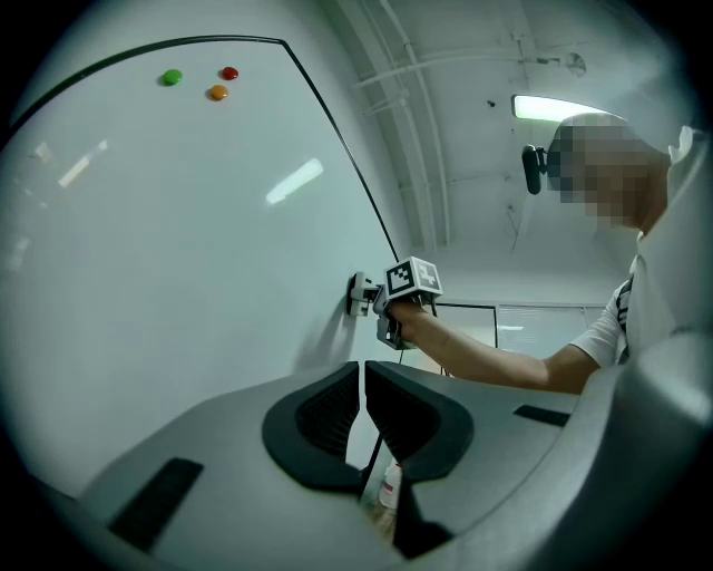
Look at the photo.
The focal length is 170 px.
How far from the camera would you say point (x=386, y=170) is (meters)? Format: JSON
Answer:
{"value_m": 1.73}
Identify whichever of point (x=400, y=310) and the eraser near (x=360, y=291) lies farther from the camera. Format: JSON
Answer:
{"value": "eraser near (x=360, y=291)"}
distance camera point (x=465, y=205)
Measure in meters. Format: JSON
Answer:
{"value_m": 2.06}
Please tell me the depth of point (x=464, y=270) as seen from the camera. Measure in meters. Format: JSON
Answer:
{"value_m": 2.32}
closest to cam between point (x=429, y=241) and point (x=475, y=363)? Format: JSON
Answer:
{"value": "point (x=475, y=363)"}
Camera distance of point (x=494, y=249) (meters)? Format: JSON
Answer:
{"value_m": 2.24}
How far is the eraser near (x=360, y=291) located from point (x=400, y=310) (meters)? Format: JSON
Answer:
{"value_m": 0.11}
